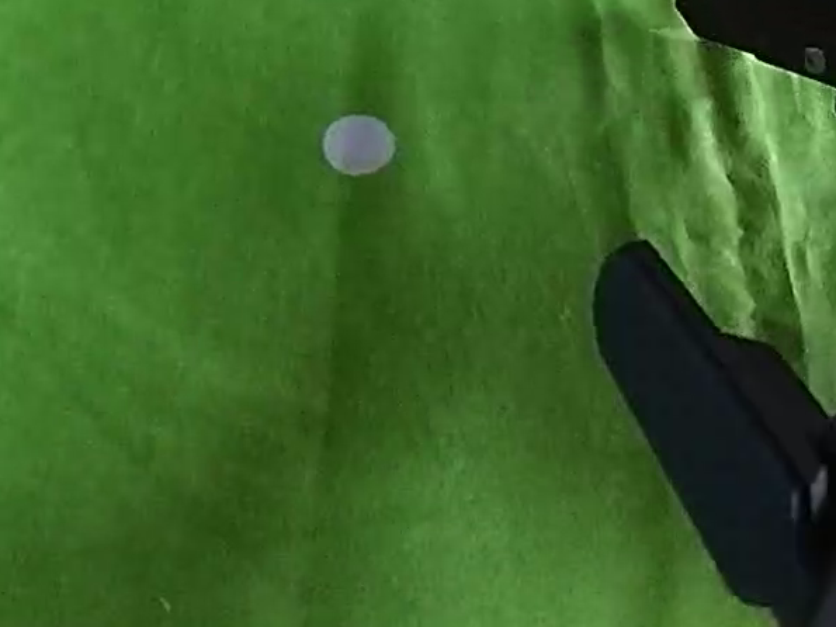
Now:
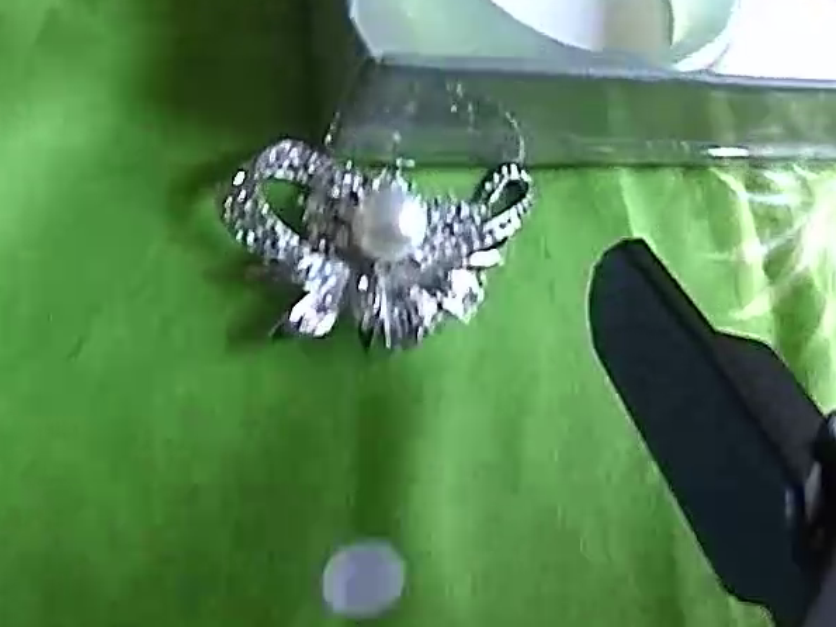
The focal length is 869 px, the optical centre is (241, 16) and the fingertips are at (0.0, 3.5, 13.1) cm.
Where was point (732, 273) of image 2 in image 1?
[661, 4]
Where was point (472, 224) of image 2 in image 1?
out of view
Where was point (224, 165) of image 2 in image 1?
out of view
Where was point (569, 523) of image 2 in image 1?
[533, 138]
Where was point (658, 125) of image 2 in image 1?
out of view
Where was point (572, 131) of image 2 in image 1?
out of view
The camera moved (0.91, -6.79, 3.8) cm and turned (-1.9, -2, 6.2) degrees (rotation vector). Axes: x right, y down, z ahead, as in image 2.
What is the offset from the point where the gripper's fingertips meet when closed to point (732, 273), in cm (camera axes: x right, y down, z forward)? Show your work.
Same point in image 1: (661, 4)
Lens distortion: too large to triangulate
Depth ≈ 14.0 cm
Right of the camera ≈ 9.3 cm
Down from the camera ≈ 4.9 cm
From the fingertips = (right, down, depth) - fingertips = (9.3, 4.9, 14.0) - (0.0, 3.5, 13.1) = (9.3, 1.4, 0.9) cm
Between the fingers? no
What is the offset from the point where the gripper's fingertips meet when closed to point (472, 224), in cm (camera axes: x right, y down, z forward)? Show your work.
Same point in image 1: out of view, so can't triangulate
Depth ≈ 13.9 cm
Right of the camera ≈ 3.9 cm
Down from the camera ≈ 3.5 cm
From the fingertips = (right, down, depth) - fingertips = (3.9, 3.5, 13.9) - (0.0, 3.5, 13.1) = (3.9, 0.0, 0.8) cm
Between the fingers? maybe
